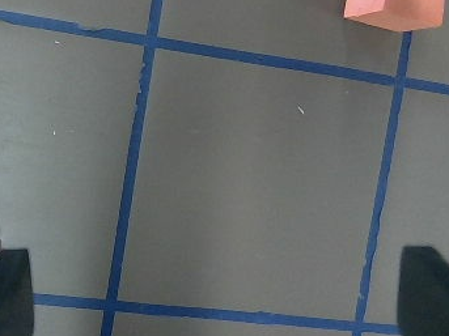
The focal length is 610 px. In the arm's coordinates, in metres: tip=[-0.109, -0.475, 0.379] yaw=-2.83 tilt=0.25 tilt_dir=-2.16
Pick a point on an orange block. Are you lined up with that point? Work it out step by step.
Orange block: at (397, 5)
Going straight down, the gripper lands at: (108, 134)
Error right in the image ≈ 0.233 m
Error up in the image ≈ 0.106 m
Image right, in the arm's axes = (cos(yaw), sin(yaw)) = (cos(-2.83), sin(-2.83)) = (-0.952, -0.307)
Image up, in the arm's axes = (-sin(yaw), cos(yaw)) = (0.307, -0.952)
Move = error right × image right + error up × image up = 0.233 × (-0.952, -0.307) + 0.106 × (0.307, -0.952) = (-0.189, -0.172) m
Target = tip + move = (-0.109, -0.475) + (-0.189, -0.172) = (-0.298, -0.647) m
Distance to move = √((-0.189)² + (-0.172)²) = 0.256 m
Lined up (within 0.02 m)? 0.256 ≥ 0.02, so no
